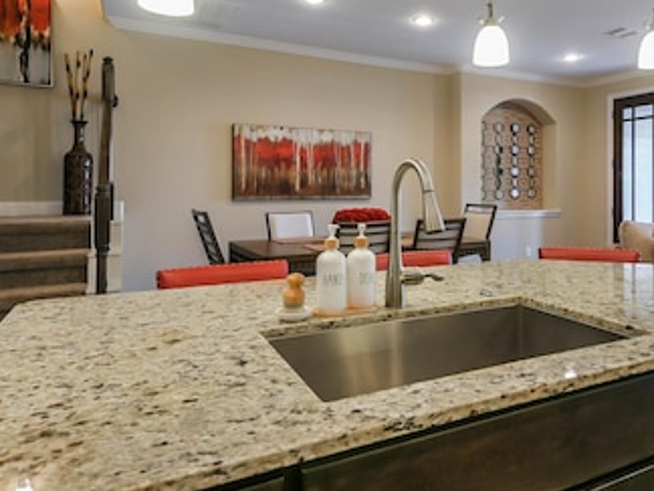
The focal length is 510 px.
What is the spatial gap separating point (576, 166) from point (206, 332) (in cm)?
622

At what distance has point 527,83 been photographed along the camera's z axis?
579cm

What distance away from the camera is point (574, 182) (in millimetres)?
6225

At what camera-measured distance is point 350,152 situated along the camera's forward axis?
209 inches

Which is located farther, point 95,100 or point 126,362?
point 95,100

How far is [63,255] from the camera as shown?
347cm

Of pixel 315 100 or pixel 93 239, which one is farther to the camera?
pixel 315 100

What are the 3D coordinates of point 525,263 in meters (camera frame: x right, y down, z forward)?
(0.86, 0.07, 2.09)

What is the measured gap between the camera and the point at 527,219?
19.9 feet

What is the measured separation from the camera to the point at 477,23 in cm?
400

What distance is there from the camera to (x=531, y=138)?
6261mm

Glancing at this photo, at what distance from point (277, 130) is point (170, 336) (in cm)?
400

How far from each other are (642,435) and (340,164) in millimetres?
4517

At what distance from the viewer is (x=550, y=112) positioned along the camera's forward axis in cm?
597

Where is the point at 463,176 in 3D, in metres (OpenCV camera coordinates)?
(1.58, -0.80, 5.57)

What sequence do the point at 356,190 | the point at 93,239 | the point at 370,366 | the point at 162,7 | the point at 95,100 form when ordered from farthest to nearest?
the point at 356,190 > the point at 95,100 > the point at 93,239 > the point at 162,7 > the point at 370,366

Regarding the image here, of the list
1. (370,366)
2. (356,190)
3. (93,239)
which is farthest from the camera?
(356,190)

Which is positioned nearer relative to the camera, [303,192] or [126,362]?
[126,362]

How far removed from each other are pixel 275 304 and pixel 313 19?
3366 mm

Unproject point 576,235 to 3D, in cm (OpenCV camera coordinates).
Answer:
(333, -14, 630)

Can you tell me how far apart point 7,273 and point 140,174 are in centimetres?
155

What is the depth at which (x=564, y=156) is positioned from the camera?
20.1 ft

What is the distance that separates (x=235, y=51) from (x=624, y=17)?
349cm
